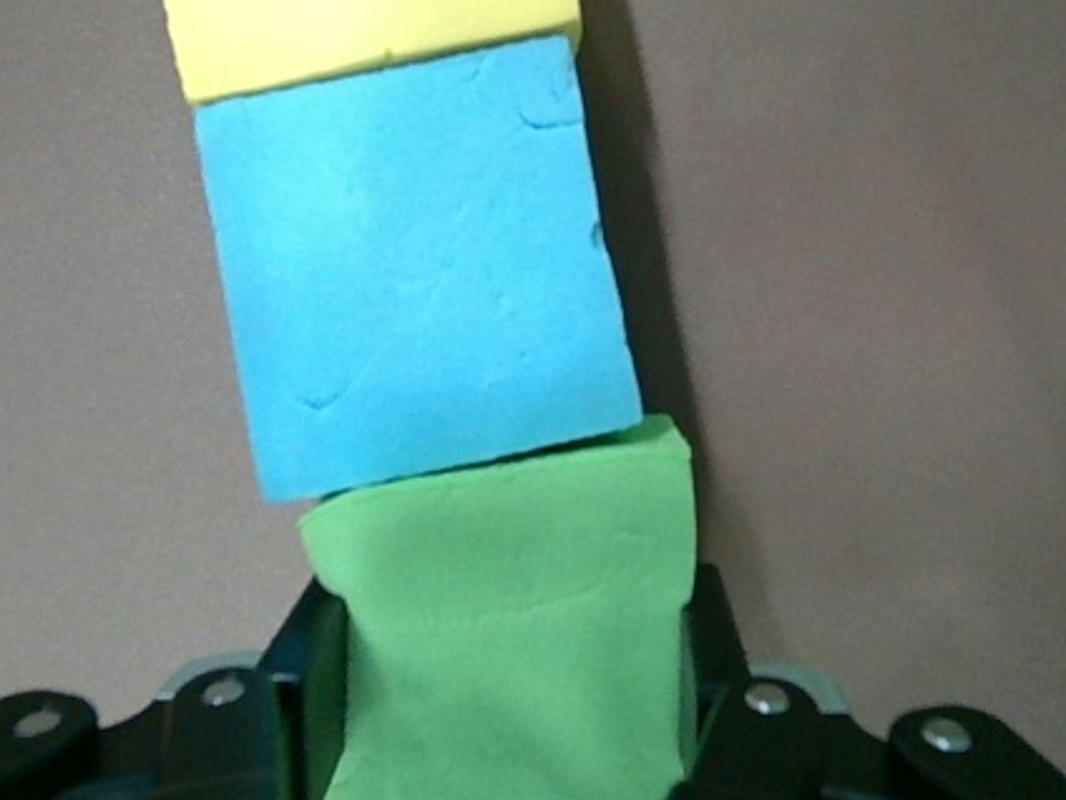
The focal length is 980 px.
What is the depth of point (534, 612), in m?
0.137
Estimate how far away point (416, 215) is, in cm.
14.6
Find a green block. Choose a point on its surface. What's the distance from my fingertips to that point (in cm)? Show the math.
Where the fingertips would meet: pixel (519, 641), depth: about 16.4 cm
Green block: pixel (504, 662), depth: about 13.6 cm
Forward = object depth - fingertip depth = 13.6 - 16.4 = -2.8 cm
Right of the fingertips: about 0.0 cm
Down from the fingertips: about -0.8 cm
Total distance = sqrt(forward^2 + right^2 + down^2) = sqrt((-2.8)^2 + 0.0^2 + (-0.8)^2) = 2.9 cm
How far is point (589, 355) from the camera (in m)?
0.147
